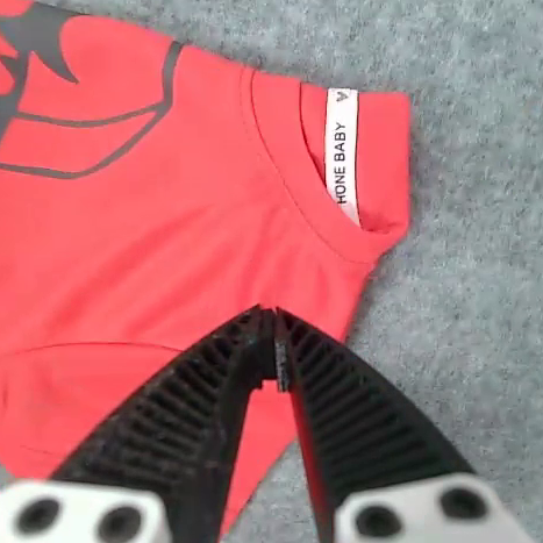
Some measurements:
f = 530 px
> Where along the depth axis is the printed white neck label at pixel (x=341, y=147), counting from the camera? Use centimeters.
Approximately 19.3 centimeters.
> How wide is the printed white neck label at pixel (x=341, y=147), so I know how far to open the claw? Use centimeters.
The printed white neck label at pixel (x=341, y=147): about 1.1 centimeters.
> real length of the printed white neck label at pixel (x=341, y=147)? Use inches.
I'd say 1.7 inches.
